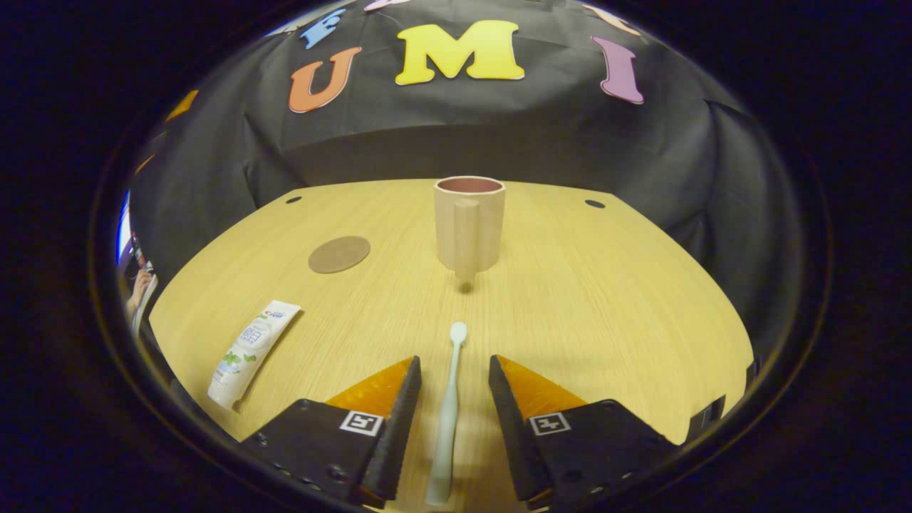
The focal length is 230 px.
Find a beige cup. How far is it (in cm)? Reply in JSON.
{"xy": [468, 224], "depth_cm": 18.4}
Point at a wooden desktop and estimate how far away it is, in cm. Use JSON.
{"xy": [605, 299], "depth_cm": 20.6}
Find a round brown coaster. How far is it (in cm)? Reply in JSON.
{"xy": [340, 254], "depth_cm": 27.2}
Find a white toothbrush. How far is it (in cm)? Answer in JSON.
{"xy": [449, 413], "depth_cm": 11.3}
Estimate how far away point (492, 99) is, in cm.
43.2
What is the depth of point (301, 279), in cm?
22.5
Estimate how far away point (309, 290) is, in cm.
21.0
